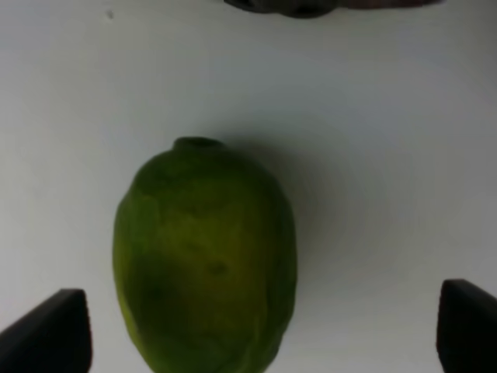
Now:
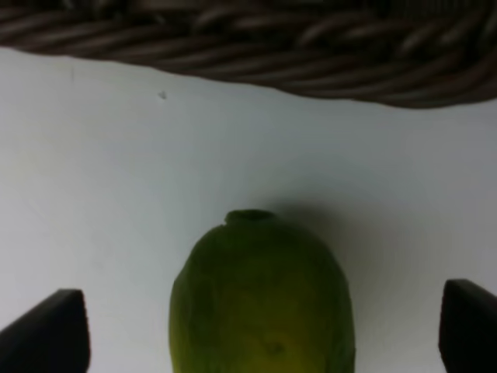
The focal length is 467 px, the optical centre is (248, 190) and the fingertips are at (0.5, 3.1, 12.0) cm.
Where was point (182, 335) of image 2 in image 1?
[124, 254]
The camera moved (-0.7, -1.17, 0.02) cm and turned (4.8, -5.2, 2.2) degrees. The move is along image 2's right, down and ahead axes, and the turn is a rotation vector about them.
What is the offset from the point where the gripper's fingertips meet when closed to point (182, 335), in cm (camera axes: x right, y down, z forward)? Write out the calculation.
Same point in image 1: (124, 254)
Lens distortion: small
With the camera's turn undone = (124, 254) rotated by (-4.8, 5.2, -2.2) degrees = (170, 297)
Shift in y = 297 - 335 = -38 px
Pixels from centre = 297 - 190 = 107 px
Depth = (focal length · move down - pixels from centre · move ahead) / shift = (467 · (-1.17) - 107 · 0.02) / (-38) = (-546.39 - 2.14) / (-38) = -548.53 / (-38) = 14.4 cm
Right of the camera = (x - centre x) · depth / focal length = (182 - 248) · 14.4 / 467 = -2.0 cm
Down from the camera = (y - centre y) · depth / focal length = (335 - 190) · 14.4 / 467 = 4.5 cm
From the fingertips = (right, down, depth) - fingertips = (-2.0, 4.5, 14.4) - (0.5, 3.1, 12.0) = (-2.5, 1.4, 2.4) cm
Between the fingers? no
